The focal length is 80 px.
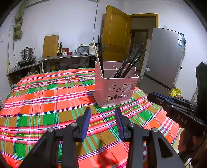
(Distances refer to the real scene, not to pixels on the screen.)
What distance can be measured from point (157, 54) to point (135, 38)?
2.794 metres

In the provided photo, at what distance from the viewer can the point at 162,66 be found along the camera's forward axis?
2.627 ft

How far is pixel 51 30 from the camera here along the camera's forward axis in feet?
3.281

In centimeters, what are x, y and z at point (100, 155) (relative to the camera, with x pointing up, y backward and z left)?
(-14.6, -12.8, 0.5)

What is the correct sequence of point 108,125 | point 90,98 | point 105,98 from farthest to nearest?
point 90,98, point 105,98, point 108,125

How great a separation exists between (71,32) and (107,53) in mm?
921

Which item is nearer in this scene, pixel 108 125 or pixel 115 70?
pixel 108 125

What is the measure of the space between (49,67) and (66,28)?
0.891 m

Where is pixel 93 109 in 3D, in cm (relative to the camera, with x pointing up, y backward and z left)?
(-6.8, -25.9, 3.0)

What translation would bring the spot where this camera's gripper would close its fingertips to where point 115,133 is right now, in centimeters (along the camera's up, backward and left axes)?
(-8.4, -5.4, -3.4)

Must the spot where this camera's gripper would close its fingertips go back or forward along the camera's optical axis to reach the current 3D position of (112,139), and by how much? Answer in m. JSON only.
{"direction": "forward", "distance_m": 0.039}

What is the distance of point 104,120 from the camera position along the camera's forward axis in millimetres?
223

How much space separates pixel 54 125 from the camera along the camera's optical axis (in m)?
0.176

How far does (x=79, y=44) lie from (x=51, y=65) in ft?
2.187

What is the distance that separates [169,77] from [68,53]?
1739 millimetres

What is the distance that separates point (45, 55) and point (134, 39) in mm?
3478

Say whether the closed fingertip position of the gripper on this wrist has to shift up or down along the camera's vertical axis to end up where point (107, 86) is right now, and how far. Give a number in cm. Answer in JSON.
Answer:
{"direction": "up", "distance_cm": 4.3}

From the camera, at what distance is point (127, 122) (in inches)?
3.14

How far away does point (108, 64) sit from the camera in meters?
0.298

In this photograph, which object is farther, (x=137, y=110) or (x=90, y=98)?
(x=90, y=98)

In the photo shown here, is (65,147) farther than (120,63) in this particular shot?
No

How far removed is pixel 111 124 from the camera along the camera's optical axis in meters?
0.213

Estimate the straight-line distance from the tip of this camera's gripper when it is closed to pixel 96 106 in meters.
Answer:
0.149

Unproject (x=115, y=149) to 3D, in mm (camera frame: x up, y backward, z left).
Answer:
(-138, -143, -30)

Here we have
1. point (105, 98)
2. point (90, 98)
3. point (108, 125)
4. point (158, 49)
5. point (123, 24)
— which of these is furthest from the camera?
point (123, 24)

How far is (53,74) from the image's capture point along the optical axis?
49.9 centimetres

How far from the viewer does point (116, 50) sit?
65.57 inches
